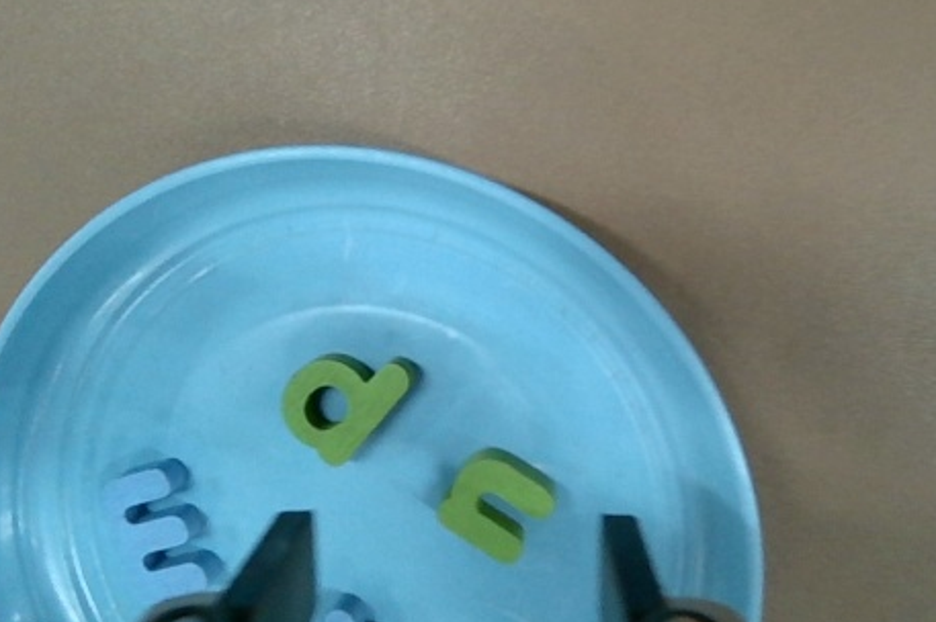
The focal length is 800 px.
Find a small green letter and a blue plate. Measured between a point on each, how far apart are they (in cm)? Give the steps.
Small green letter: pixel (371, 393), depth ≈ 19.8 cm
Blue plate: pixel (144, 359), depth ≈ 20.8 cm
Offset across the image ≈ 6.2 cm
Depth offset = 20.8 - 19.8 = 1.0 cm
Total distance = √(offset across the image² + depth offset²) = √(6.2² + 1.0²) = 6.3 cm
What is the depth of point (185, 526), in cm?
21.1
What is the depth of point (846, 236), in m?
0.19
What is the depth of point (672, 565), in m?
0.19
